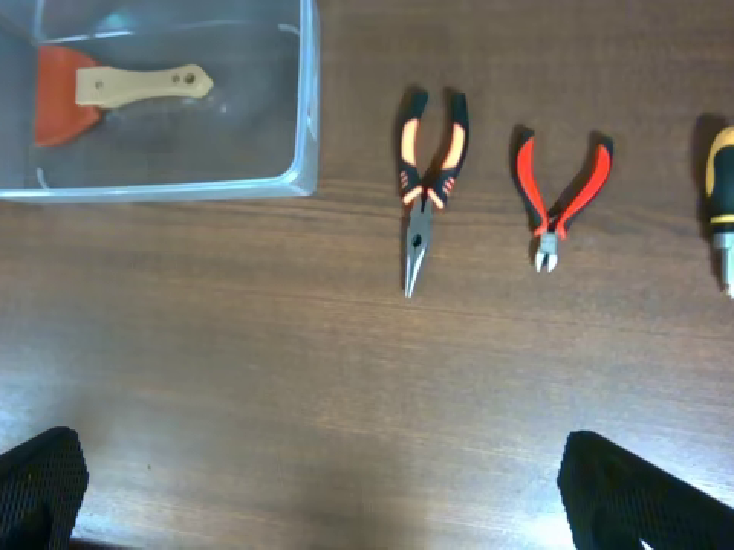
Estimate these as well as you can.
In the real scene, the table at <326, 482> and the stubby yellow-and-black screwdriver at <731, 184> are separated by thirty-eight centimetres, point to point.
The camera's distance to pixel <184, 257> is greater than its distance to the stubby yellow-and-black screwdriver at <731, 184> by seven centimetres.
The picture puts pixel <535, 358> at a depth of forty centimetres.
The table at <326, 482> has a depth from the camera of forty-two centimetres.
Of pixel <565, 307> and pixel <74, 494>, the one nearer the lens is pixel <74, 494>.
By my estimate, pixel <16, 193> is thirty-five centimetres from the camera.
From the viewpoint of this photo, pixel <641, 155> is forty centimetres away.
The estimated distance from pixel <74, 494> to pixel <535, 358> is thirty-seven centimetres.
